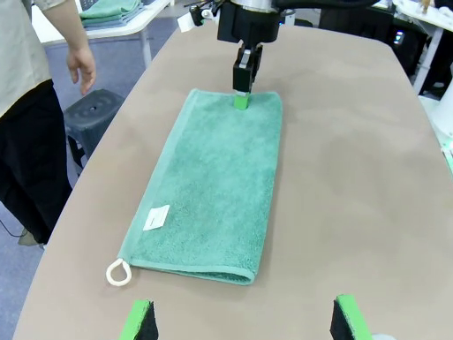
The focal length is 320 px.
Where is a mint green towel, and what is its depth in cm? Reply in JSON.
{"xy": [214, 172], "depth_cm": 43.5}
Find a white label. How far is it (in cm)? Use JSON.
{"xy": [157, 215], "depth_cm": 39.6}
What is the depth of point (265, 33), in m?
0.418
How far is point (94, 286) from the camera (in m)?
0.338
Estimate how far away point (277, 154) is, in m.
0.454
